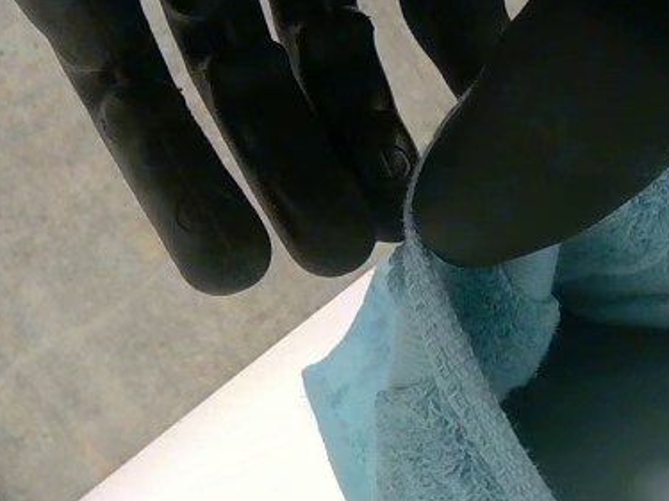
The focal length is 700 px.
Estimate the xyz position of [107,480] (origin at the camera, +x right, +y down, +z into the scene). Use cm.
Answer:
(-20.8, 21.4, 66.1)

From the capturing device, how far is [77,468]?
66.8cm

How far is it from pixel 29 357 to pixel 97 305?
74mm

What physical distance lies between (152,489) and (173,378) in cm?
12.7

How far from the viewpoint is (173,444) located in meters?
0.628

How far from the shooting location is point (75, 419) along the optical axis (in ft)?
2.180

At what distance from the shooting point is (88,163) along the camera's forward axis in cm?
64.6

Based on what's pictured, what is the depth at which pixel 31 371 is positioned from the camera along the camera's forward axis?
2.147 ft

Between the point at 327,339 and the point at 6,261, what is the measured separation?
28.9cm

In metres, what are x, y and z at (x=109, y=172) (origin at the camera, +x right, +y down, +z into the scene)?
(-0.198, -0.069, 0.650)

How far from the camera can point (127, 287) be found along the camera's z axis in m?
0.661

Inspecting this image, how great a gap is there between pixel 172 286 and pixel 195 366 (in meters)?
0.080

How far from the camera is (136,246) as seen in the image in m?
0.659

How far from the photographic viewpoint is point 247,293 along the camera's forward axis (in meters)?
0.678

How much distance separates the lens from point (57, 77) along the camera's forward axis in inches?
25.02

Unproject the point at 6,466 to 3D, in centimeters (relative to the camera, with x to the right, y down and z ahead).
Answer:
(-29.7, 19.7, 65.8)
